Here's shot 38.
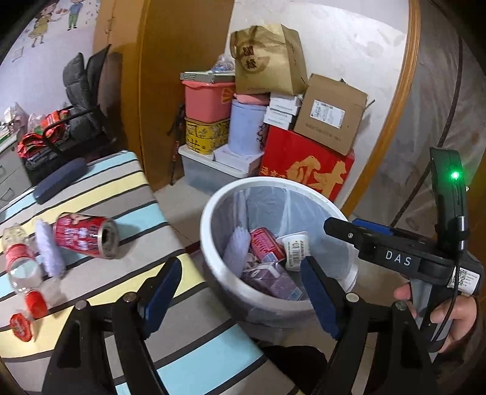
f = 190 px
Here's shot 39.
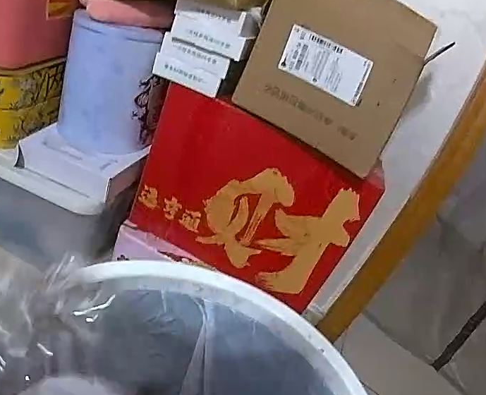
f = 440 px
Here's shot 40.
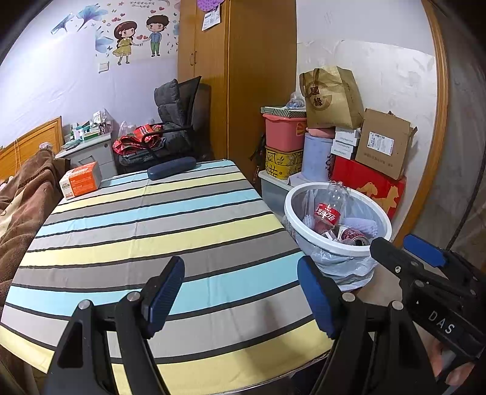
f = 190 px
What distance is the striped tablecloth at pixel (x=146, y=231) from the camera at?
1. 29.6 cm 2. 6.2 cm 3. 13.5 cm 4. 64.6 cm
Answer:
1.
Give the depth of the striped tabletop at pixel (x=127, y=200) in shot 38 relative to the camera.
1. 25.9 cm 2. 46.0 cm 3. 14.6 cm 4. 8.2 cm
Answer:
1.
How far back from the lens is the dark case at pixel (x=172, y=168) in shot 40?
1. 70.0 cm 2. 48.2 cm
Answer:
2.
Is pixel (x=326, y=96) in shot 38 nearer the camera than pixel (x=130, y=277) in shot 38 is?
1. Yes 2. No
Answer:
2.
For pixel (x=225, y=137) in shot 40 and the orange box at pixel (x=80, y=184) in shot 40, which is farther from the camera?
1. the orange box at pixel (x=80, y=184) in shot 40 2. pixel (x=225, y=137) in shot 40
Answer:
2.
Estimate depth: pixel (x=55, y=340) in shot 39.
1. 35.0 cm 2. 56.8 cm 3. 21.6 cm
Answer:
3.
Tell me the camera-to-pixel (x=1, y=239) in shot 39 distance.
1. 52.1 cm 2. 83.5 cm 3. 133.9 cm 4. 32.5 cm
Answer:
2.
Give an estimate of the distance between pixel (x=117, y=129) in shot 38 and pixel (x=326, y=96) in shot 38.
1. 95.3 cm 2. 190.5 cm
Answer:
1.
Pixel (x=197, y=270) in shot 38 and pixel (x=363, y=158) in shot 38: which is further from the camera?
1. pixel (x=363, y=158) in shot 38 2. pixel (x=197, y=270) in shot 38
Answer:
1.
